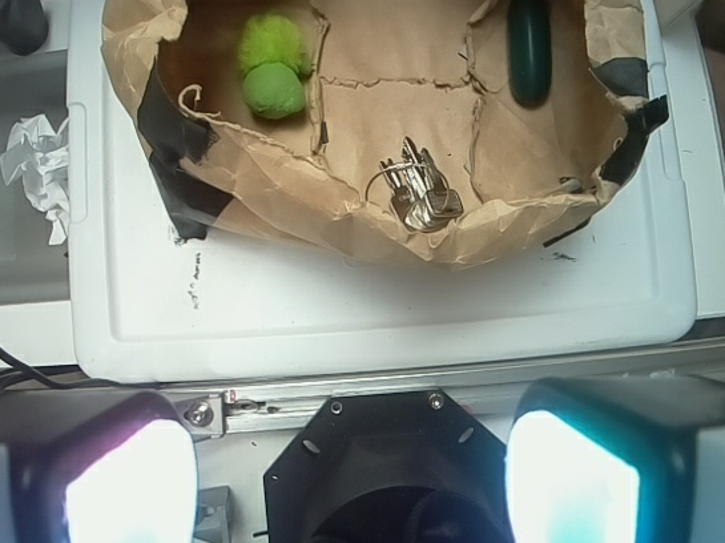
How much distance separates the camera from the paper bin at pixel x=326, y=212? In centimetres, please. Answer in a sentence. The paper bin at pixel x=326, y=212 is at a depth of 16.9 centimeters.
The point at x=346, y=60 is how far from the camera? In centimetres, please. Answer in a sentence. Along the camera's viewing axis, the point at x=346, y=60 is 29.4 centimeters out.
Please verify whether the lens is less than 20 centimeters from the point at x=319, y=332. No.
For this image, determine the depth of the point at x=177, y=245. In centimetres, please. Answer in a sentence. Relative to the camera, the point at x=177, y=245 sits at a depth of 28.0 centimeters.
Taking depth into account, what's the distance between the paper bin at pixel x=326, y=212 and the point at x=470, y=298? In centimetres, please. Answer in a sentence. The Euclidean distance from the paper bin at pixel x=326, y=212 to the point at x=470, y=298 measures 14.8 centimeters.
